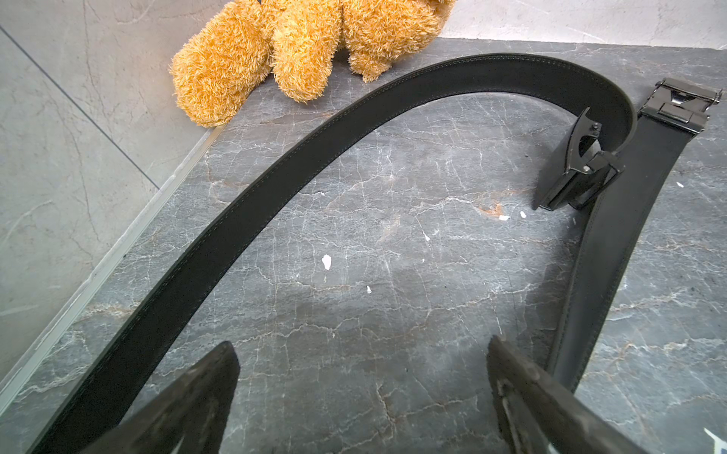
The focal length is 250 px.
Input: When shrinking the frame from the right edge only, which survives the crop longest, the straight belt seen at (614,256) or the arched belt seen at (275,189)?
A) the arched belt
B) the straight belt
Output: A
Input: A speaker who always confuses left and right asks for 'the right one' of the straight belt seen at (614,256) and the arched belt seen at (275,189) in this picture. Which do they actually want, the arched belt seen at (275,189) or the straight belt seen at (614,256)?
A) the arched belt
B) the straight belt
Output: A
